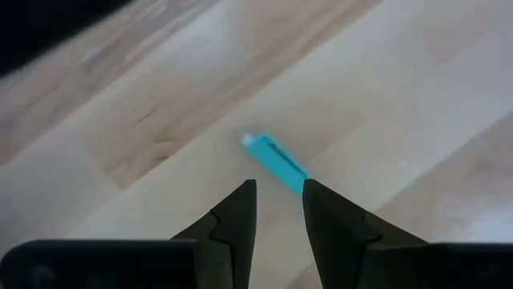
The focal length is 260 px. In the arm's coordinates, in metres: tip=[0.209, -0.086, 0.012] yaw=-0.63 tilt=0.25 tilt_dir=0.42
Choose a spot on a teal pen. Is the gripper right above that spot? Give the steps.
Teal pen: pixel (276, 160)
Spot straight below the gripper: (271, 177)
Gap right in the picture: about 0.002 m
Gap up in the picture: about 0.010 m
Picture right, in the arm's axes = (cos(yaw), sin(yaw)) = (cos(-0.63), sin(-0.63)) = (0.808, -0.589)
Picture up, in the arm's axes = (-sin(yaw), cos(yaw)) = (0.589, 0.808)
Move = gap right * picture right + gap up * picture up = 0.002 * (0.808, -0.589) + 0.010 * (0.589, 0.808) = (0.008, 0.007) m
Goal = tip + move = (0.209, -0.086) + (0.008, 0.007) = (0.217, -0.079) m
Length of the move = sqrt(0.008^2 + 0.007^2) = 0.011 m
Lined up (within 0.02 m)? 0.011 < 0.02, so yes
